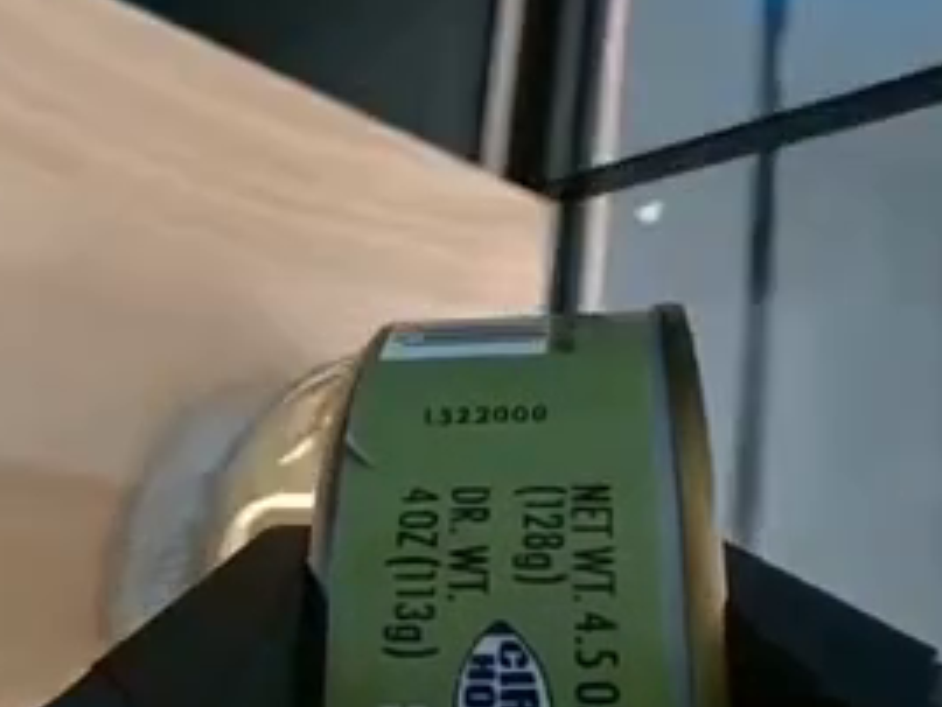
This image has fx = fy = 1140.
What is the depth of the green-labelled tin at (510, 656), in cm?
8.3
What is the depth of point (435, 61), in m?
0.311
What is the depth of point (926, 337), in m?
2.179
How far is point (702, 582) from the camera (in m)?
0.083
